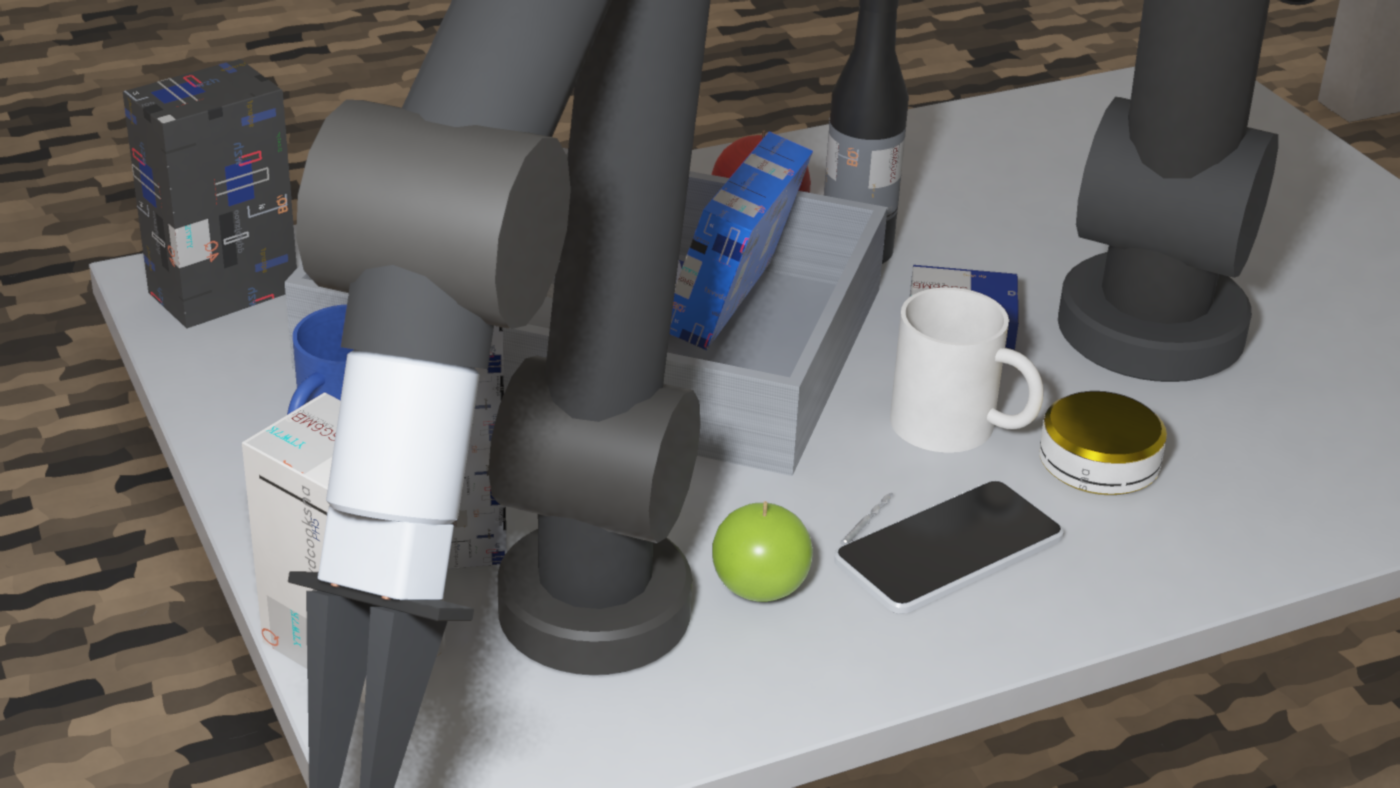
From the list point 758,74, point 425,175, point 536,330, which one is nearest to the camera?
point 425,175

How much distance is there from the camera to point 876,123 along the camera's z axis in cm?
165.5

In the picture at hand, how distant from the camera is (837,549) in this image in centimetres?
141.8

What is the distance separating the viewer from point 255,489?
4.135 ft

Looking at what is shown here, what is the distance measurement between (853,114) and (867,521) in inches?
14.30

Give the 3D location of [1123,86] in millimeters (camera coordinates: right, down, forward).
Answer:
(395, -287, 2015)

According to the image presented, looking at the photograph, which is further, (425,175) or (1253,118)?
(1253,118)

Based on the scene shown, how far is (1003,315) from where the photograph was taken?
1.508 meters

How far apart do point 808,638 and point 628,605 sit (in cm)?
11.9

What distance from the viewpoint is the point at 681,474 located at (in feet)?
4.262

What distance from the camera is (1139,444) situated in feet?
4.862

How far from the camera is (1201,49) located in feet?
4.818

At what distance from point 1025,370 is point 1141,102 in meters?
0.213

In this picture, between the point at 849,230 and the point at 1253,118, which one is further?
the point at 1253,118

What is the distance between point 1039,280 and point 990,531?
345 millimetres

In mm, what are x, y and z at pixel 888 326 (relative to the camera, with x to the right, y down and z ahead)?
(145, -52, 1659)

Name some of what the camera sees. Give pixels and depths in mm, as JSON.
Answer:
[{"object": "can", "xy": [1102, 442], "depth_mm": 1482}, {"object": "box", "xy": [212, 190], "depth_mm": 1575}]

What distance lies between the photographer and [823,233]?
1.679m
